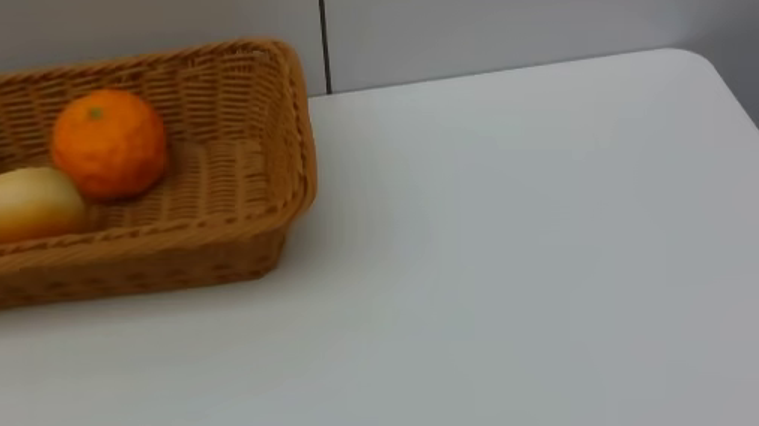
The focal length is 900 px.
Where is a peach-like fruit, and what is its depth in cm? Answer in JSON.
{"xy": [24, 202], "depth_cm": 50.5}
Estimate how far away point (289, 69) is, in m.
0.583
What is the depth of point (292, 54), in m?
0.597
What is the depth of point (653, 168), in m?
0.576
